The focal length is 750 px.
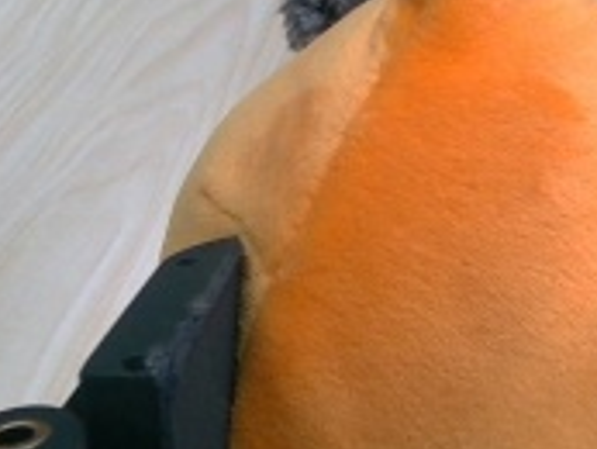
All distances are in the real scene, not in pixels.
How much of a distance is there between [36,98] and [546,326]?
244 mm

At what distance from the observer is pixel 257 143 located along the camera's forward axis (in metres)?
0.10

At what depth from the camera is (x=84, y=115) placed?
0.28m

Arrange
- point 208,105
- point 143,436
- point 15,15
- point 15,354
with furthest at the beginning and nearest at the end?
1. point 15,15
2. point 208,105
3. point 15,354
4. point 143,436

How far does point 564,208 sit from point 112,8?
0.27 meters

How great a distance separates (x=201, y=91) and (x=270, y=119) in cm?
19.1

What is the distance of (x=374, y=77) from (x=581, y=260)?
33mm

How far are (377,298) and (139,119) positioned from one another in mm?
207

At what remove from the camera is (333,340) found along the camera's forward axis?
85 millimetres

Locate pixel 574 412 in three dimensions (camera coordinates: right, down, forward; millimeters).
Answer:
(31, 21, 81)

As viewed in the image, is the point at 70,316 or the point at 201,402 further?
the point at 70,316

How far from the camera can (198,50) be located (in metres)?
0.30

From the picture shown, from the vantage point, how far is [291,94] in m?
0.10

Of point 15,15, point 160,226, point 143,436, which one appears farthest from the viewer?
point 15,15

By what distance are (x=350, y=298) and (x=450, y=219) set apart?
0.01 meters

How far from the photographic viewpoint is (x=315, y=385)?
0.09 meters

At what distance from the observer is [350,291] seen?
8.5cm

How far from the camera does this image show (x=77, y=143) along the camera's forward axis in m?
0.27

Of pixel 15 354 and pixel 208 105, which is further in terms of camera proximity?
pixel 208 105

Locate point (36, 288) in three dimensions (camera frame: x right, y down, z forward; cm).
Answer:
(-7.6, 1.9, 23.0)

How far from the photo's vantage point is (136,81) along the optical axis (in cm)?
28.9

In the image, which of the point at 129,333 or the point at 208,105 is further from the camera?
the point at 208,105

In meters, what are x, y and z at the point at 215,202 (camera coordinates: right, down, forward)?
(-0.011, -0.003, 0.103)
